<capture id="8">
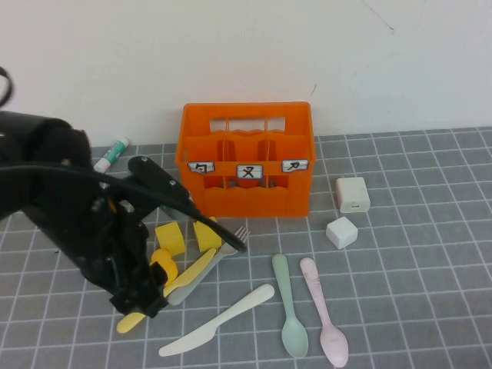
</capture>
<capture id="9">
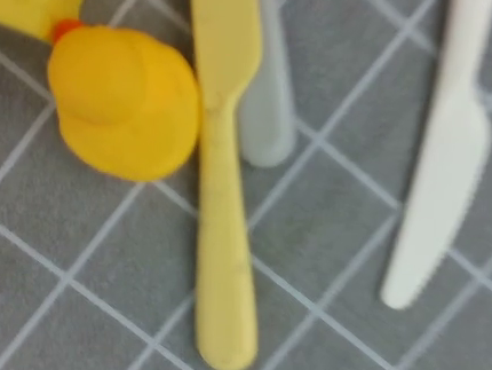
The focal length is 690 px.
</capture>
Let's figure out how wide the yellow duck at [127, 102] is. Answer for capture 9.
Roughly 4.7cm.
